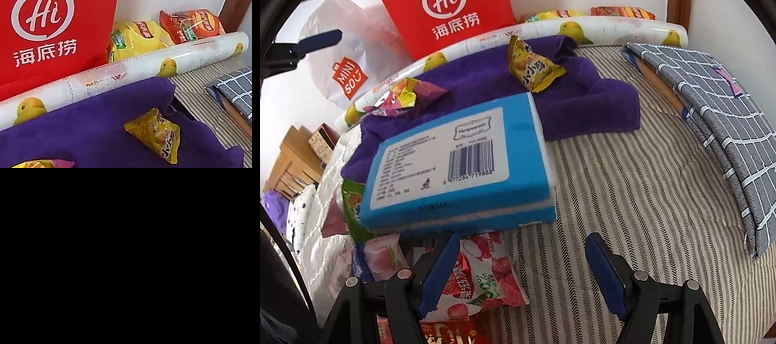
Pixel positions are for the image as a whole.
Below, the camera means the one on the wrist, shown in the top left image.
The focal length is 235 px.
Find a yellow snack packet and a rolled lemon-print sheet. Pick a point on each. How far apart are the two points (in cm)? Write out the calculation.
Yellow snack packet: pixel (156, 135), depth ≈ 31.9 cm
Rolled lemon-print sheet: pixel (77, 88), depth ≈ 32.4 cm
Difference across the image ≈ 13.1 cm
Depth difference = 32.4 - 31.9 = 0.5 cm
Straight-line distance = √(difference across the image² + depth difference²) = √(13.1² + 0.5²) = 13.1 cm
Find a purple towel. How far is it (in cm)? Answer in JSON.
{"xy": [96, 149], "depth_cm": 32.4}
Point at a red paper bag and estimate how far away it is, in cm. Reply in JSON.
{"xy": [35, 4], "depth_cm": 23.9}
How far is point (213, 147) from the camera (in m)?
0.34
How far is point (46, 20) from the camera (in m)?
0.27
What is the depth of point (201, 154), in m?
0.35
